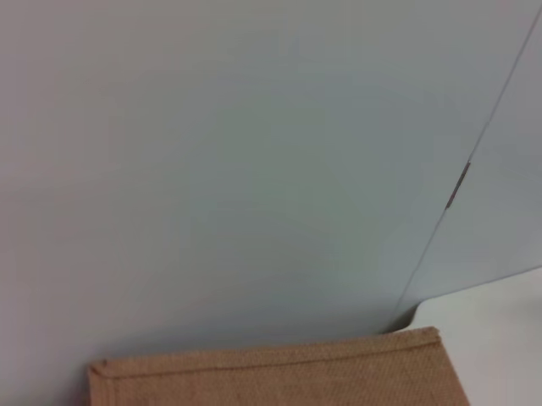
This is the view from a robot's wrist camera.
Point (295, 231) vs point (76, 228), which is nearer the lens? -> Point (76, 228) is closer to the camera.
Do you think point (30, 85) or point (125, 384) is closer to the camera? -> Should be point (30, 85).
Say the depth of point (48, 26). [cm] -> Close to 21.0 cm.
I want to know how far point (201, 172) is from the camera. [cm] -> 28.8 cm from the camera.
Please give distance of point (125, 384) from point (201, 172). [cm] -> About 13.3 cm.
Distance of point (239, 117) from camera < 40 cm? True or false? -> True.
